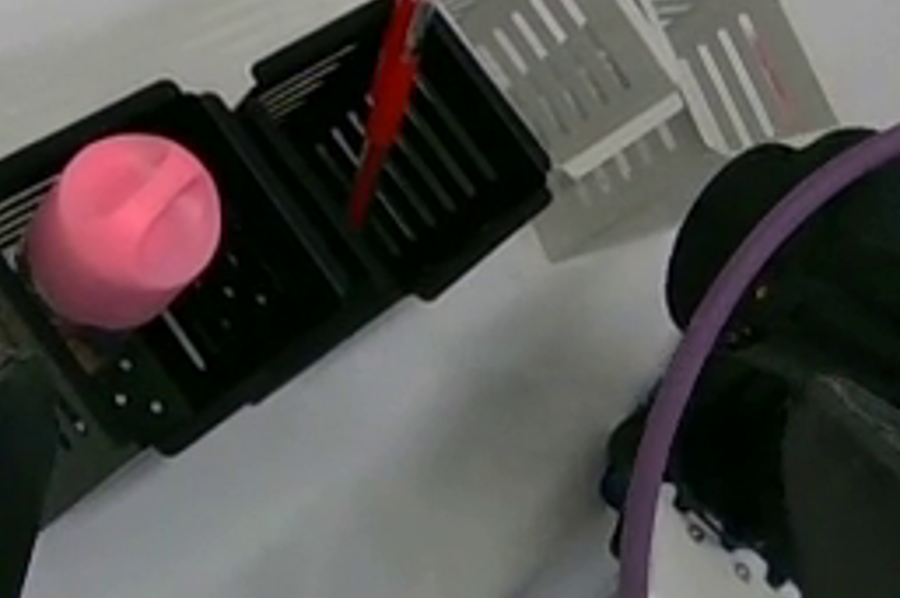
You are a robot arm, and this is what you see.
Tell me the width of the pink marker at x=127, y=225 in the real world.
2.0 in.

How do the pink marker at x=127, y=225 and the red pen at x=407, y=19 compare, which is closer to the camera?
The pink marker.

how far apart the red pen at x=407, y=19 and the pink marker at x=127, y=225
5.5 in.

